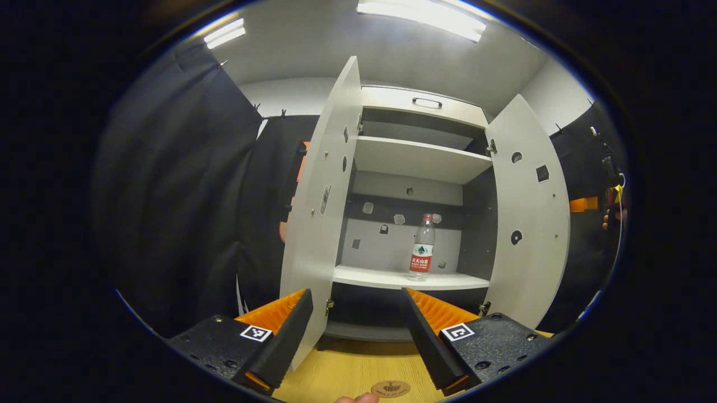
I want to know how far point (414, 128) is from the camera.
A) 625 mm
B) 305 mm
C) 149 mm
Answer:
A
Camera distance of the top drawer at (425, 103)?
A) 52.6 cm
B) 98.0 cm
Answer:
A
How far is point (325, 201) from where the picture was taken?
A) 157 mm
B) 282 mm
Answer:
B
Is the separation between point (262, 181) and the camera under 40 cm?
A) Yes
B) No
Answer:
B
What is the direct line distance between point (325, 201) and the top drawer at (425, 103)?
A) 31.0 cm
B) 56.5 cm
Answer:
B
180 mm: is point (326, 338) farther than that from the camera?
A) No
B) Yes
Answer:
B
